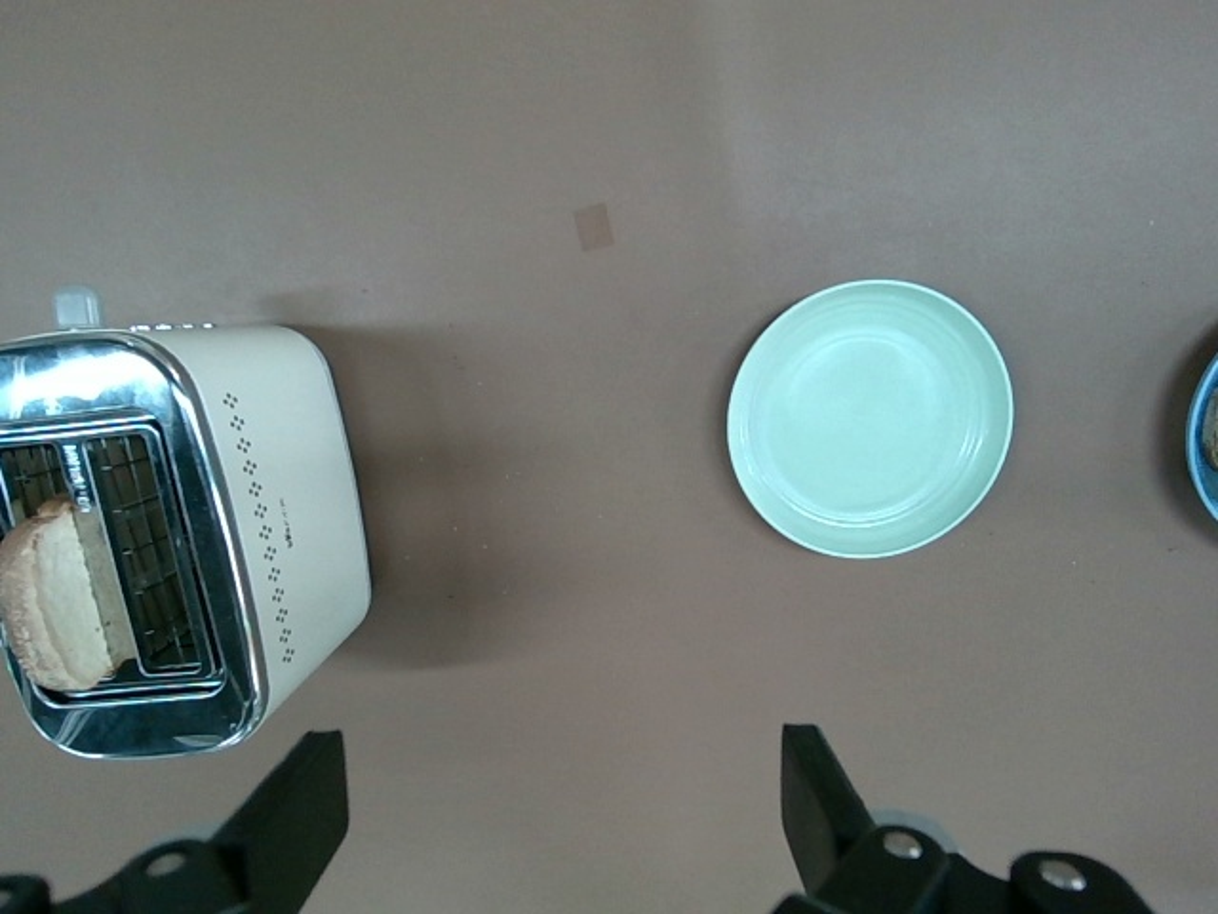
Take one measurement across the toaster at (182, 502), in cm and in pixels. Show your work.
True span ≈ 25.0 cm
Opposite edges: (175, 325), (194, 753)
Span in the image = sqrt((194 - 175)^2 + (753 - 325)^2) = 428 px
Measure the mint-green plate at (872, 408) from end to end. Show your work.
True span ≈ 19.9 cm
Opposite edges: (727, 418), (1011, 418)
Span in the image = 1011 - 727 = 284 px
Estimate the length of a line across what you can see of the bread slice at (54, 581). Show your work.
True span ≈ 9.8 cm
Opposite edges: (36, 513), (84, 689)
Span in the image = sqrt((84 - 36)^2 + (689 - 513)^2) = 182 px
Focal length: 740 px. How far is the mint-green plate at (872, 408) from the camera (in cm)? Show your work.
Depth = focal length * true span / span in the image = 740 * 19.9 / 284 = 51.9 cm
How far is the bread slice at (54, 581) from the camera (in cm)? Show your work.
Depth = focal length * true span / span in the image = 740 * 9.8 / 182 = 39.8 cm
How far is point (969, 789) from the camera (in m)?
0.596
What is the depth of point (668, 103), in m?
0.506
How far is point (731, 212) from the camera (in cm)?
51.7
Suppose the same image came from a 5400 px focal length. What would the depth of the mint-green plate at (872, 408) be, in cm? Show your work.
Depth = focal length * true span / span in the image = 5400 * 19.9 / 284 = 378.4 cm
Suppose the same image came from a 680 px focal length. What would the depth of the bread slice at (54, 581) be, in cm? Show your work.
Depth = focal length * true span / span in the image = 680 * 9.8 / 182 = 36.6 cm
